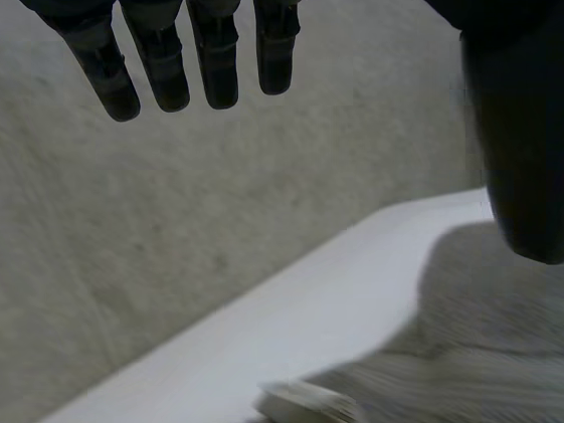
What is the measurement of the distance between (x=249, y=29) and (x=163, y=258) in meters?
0.483

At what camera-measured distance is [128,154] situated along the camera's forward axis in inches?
24.69

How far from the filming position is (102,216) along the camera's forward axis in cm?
59.2

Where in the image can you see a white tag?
(311,407)

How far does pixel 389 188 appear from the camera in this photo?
38.39 inches

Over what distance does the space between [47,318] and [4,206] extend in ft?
0.524

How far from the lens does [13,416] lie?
49.9 centimetres

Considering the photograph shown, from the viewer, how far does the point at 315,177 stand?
0.840 m

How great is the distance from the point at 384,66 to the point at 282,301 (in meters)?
0.729

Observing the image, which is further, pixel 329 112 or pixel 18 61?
pixel 329 112

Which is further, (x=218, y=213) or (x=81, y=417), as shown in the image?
(x=218, y=213)

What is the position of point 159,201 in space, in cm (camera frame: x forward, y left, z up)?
(64.5, 19.9, 1.6)

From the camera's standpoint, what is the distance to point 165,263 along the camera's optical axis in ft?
2.086

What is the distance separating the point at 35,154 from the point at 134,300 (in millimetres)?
251

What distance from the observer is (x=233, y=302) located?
680 millimetres

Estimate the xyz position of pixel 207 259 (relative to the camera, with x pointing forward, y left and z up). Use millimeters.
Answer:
(678, 127, -83)

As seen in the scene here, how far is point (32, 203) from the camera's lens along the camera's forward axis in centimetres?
54.4

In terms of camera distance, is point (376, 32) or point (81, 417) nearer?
point (81, 417)
